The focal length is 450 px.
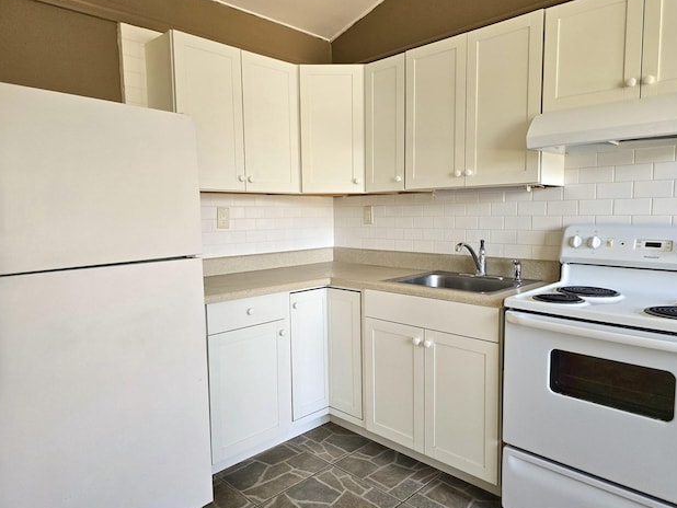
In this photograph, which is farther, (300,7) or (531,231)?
(300,7)

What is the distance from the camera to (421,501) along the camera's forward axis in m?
1.96

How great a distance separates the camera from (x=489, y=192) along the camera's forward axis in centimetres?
242

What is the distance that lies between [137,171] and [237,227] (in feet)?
3.88

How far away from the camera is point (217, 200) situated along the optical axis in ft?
8.69

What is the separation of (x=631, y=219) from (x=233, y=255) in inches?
82.1

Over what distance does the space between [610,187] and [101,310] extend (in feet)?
6.99

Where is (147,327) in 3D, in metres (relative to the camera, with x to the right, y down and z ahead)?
(-0.70, 0.27, 1.63)

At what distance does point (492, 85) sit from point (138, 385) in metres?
1.97

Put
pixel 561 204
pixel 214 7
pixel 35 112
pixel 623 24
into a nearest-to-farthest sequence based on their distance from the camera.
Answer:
pixel 35 112
pixel 623 24
pixel 561 204
pixel 214 7

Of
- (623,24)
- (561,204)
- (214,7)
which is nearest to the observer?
(623,24)

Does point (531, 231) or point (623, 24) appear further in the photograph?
point (531, 231)

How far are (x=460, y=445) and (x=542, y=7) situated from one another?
6.85 ft

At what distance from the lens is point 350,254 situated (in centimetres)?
319

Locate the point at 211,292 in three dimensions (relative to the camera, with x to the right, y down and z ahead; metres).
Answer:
(-0.59, 0.18, 2.08)

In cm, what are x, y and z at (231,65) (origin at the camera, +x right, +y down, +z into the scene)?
(-56, -99, 233)

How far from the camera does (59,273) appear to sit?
1421 millimetres

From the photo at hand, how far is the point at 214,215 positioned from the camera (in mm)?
2636

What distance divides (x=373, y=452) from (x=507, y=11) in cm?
239

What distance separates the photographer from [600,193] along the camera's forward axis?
202 cm

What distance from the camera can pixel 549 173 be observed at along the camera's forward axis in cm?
202

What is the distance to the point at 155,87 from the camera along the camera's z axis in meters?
2.26

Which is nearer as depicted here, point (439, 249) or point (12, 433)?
point (12, 433)
